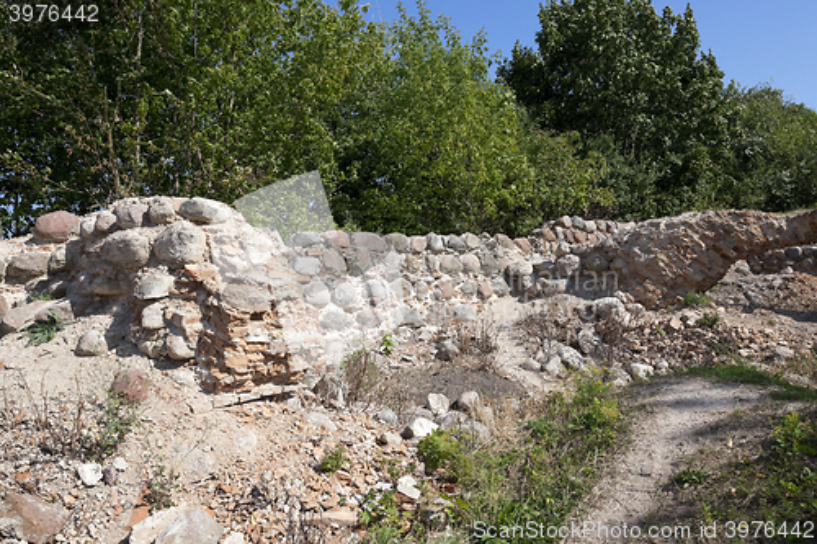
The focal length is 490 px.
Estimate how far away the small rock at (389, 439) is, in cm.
404.9
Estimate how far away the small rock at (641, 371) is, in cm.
631.2
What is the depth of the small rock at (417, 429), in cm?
425.4
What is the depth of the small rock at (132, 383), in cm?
361.5
